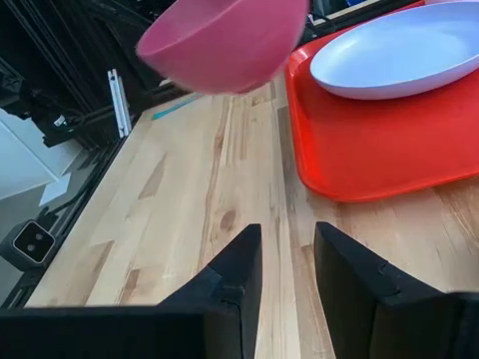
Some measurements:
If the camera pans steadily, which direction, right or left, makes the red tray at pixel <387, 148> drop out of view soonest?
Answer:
left
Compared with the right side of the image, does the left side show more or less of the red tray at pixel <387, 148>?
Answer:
less
